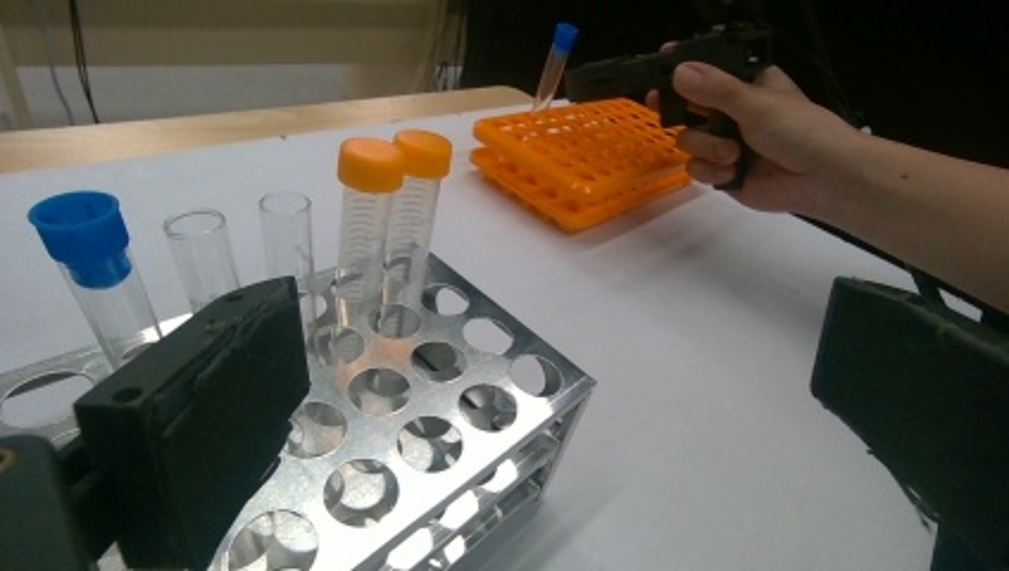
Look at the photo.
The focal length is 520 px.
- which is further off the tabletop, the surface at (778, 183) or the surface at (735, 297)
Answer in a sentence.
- The one that's higher is the surface at (778, 183).
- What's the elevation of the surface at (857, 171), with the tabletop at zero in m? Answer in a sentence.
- Measured up from the tabletop, the surface at (857, 171) is at 0.111 m.
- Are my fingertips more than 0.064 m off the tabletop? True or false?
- True.
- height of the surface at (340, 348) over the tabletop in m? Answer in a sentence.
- The surface at (340, 348) is 0.076 m above the tabletop.
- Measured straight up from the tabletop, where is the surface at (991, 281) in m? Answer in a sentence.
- The surface at (991, 281) is 0.082 m above the tabletop.
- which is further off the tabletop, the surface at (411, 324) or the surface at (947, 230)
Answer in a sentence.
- Of the surface at (411, 324) and the surface at (947, 230), the surface at (947, 230) is higher.
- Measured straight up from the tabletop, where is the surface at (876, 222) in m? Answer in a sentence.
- Relative to the tabletop, the height of the surface at (876, 222) is 0.086 m.
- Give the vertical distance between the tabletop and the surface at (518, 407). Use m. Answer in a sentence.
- The surface at (518, 407) is 0.075 m above the tabletop.
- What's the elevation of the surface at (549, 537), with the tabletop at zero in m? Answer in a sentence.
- Relative to the tabletop, the height of the surface at (549, 537) is 0.000 m.
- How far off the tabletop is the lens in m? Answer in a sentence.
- The camera is 0.204 m above the tabletop.
